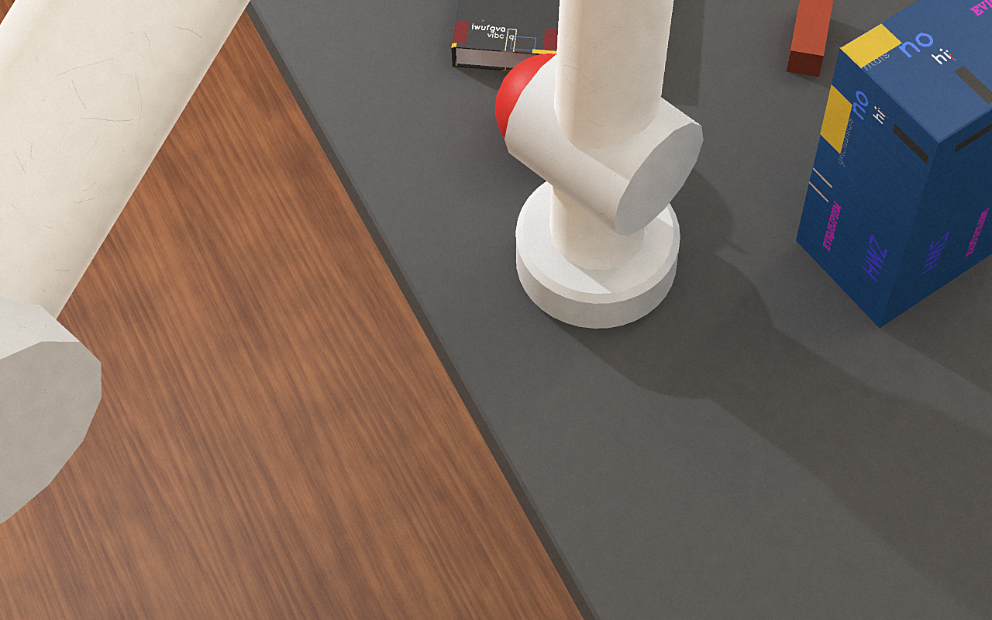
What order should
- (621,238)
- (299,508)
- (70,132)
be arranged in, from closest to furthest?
1. (70,132)
2. (621,238)
3. (299,508)

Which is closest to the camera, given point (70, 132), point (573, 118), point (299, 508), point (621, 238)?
point (70, 132)

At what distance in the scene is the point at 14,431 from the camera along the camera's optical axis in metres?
0.505

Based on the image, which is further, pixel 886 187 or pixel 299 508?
pixel 299 508

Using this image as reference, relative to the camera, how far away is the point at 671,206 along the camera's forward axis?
1.071 meters

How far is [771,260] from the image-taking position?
3.567ft

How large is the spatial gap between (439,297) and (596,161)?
0.167 metres

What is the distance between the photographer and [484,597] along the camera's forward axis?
1.813 meters

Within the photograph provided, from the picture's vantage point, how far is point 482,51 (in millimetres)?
1152

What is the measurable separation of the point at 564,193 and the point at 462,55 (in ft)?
0.680

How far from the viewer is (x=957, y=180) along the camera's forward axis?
37.99 inches

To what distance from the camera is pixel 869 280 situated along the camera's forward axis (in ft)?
3.421

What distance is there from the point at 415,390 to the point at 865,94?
3.421 feet

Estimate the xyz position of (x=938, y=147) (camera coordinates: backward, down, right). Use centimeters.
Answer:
(-91.5, -8.0, 21.7)

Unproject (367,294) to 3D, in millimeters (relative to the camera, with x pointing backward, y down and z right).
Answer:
(-1995, -16, -137)

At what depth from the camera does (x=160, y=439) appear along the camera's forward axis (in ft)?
6.257

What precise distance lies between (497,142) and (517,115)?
16.4 cm

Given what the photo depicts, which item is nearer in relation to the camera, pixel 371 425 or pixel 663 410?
pixel 663 410

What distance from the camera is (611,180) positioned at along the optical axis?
37.26 inches

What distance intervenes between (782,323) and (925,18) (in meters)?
0.201

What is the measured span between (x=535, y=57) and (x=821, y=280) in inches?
8.33

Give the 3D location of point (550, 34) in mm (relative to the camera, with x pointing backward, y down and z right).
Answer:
(-1152, -170, 34)
